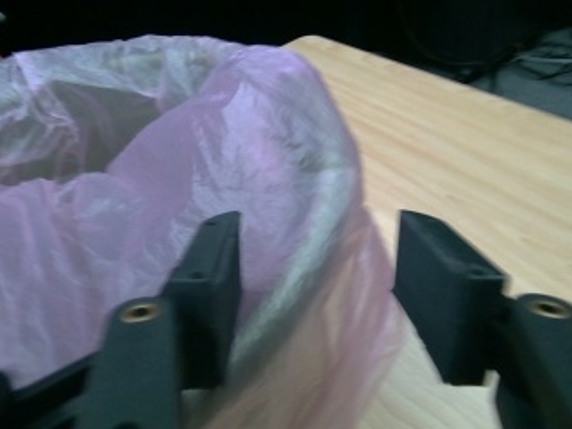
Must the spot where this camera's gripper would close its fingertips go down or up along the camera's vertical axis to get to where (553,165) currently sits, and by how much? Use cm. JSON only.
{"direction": "up", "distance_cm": 5.6}

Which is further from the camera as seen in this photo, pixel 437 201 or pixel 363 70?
pixel 363 70

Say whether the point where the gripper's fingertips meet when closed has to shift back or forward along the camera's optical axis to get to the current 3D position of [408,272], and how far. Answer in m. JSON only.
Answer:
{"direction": "back", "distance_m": 0.020}

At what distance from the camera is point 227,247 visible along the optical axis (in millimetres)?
80

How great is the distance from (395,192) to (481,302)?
0.333m

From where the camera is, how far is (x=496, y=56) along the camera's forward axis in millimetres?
1598

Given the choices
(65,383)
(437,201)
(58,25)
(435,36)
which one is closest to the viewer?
(65,383)

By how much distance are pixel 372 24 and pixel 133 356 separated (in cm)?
181.7

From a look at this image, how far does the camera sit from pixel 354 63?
59.4 cm

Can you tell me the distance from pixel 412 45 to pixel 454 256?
176.4 cm

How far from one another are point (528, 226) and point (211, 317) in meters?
0.352

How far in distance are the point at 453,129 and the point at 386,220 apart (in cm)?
16.3

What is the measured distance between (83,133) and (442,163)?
0.340m

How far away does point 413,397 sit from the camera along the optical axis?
256mm

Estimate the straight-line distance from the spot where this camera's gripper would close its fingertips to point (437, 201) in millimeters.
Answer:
296

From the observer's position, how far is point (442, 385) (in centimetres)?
25.9

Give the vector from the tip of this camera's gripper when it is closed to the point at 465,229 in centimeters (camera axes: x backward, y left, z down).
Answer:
(-23.3, -15.1, 0.7)

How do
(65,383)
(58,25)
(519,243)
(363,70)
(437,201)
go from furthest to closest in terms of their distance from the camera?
(58,25) → (363,70) → (437,201) → (519,243) → (65,383)

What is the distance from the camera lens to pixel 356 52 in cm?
61.7

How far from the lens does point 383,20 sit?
159.3cm

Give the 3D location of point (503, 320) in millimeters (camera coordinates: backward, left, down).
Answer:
(-69, -39, 19)

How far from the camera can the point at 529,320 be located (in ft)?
0.204

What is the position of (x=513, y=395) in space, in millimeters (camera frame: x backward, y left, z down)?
(-64, -38, 30)

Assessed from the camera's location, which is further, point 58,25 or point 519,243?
point 58,25

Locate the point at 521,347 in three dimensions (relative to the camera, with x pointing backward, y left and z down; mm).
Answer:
(-60, -37, 21)

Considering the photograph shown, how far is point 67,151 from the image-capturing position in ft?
0.693

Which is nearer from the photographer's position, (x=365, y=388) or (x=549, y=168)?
(x=365, y=388)
